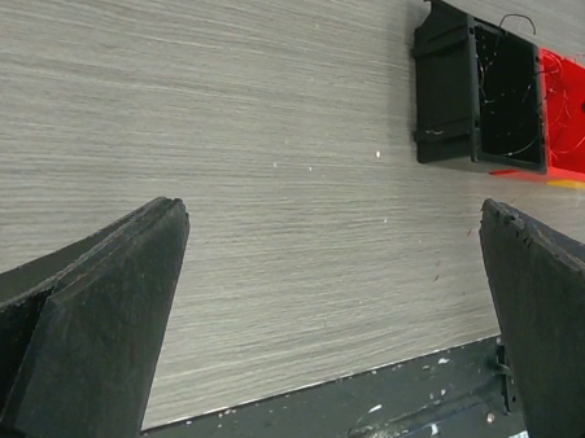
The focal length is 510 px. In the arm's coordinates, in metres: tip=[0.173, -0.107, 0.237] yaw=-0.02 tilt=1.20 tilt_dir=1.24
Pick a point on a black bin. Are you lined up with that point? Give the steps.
Black bin: pixel (455, 119)
Going straight down, the gripper lands at: (112, 238)
Gap right in the image ≈ 0.275 m
Gap up in the image ≈ 0.114 m
Image right, in the arm's axes = (cos(yaw), sin(yaw)) = (cos(-0.02), sin(-0.02)) = (1.000, -0.020)
Image up, in the arm's axes = (-sin(yaw), cos(yaw)) = (0.020, 1.000)
Move = gap right × image right + gap up × image up = 0.275 × (1.000, -0.020) + 0.114 × (0.020, 1.000) = (0.277, 0.108) m
Goal = tip + move = (0.173, -0.107) + (0.277, 0.108) = (0.450, 0.001) m
Length of the move = √(0.277² + 0.108²) = 0.297 m
Lined up (within 0.02 m)? 0.297 ≥ 0.02, so no
